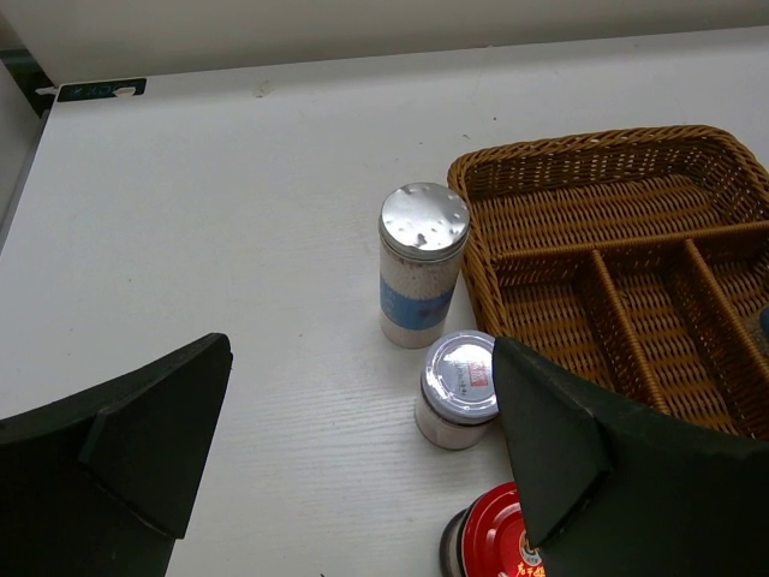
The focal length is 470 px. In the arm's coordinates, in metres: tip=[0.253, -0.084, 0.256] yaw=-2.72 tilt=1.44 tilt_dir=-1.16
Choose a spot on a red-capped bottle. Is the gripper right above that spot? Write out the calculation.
Red-capped bottle: at (487, 547)
Where the gripper would land: (364, 487)
Offset right in the image ≈ 0.060 m
Offset up in the image ≈ -0.050 m
Image right, in the arm's axes = (cos(yaw), sin(yaw)) = (cos(-2.72), sin(-2.72)) = (-0.912, -0.409)
Image up, in the arm's axes = (-sin(yaw), cos(yaw)) = (0.409, -0.912)
Move = offset right × image right + offset up × image up = 0.060 × (-0.912, -0.409) + (-0.050) × (0.409, -0.912) = (-0.075, 0.021) m
New position = tip + move = (0.253, -0.084) + (-0.075, 0.021) = (0.178, -0.063) m
Distance to move = √((-0.075)² + 0.021²) = 0.078 m
Lined up (within 0.02 m)? 0.078 ≥ 0.02, so no
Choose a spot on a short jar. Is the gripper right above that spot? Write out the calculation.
Short jar: at (458, 384)
Where the gripper would land: (364, 487)
Offset right in the image ≈ 0.060 m
Offset up in the image ≈ 0.046 m
Image right, in the arm's axes = (cos(yaw), sin(yaw)) = (cos(-2.72), sin(-2.72)) = (-0.912, -0.409)
Image up, in the arm's axes = (-sin(yaw), cos(yaw)) = (0.409, -0.912)
Move = offset right × image right + offset up × image up = 0.060 × (-0.912, -0.409) + 0.046 × (0.409, -0.912) = (-0.036, -0.066) m
New position = tip + move = (0.253, -0.084) + (-0.036, -0.066) = (0.217, -0.150) m
Distance to move = √((-0.036)² + (-0.066)²) = 0.075 m
Lined up (within 0.02 m)? 0.075 ≥ 0.02, so no
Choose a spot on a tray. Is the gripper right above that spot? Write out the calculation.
Tray: at (578, 147)
Where the gripper would land: (364, 487)
Offset right in the image ≈ 0.206 m
Offset up in the image ≈ 0.301 m
Image right, in the arm's axes = (cos(yaw), sin(yaw)) = (cos(-2.72), sin(-2.72)) = (-0.912, -0.409)
Image up, in the arm's axes = (-sin(yaw), cos(yaw)) = (0.409, -0.912)
Move = offset right × image right + offset up × image up = 0.206 × (-0.912, -0.409) + 0.301 × (0.409, -0.912) = (-0.065, -0.359) m
New position = tip + move = (0.253, -0.084) + (-0.065, -0.359) = (0.188, -0.443) m
Distance to move = √((-0.065)² + (-0.359)²) = 0.365 m
Lined up (within 0.02 m)? 0.365 ≥ 0.02, so no
